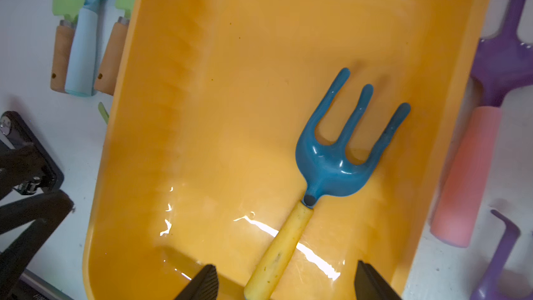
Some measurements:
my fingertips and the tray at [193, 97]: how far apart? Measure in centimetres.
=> The gap from the gripper tips to the tray at [193, 97] is around 21.9 centimetres.
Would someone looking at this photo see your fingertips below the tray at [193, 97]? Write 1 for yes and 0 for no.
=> 1.
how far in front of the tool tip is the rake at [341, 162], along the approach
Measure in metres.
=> The gripper's remaining advance to be level with the rake at [341, 162] is 0.108 metres.
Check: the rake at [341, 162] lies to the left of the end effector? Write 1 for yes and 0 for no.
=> 0
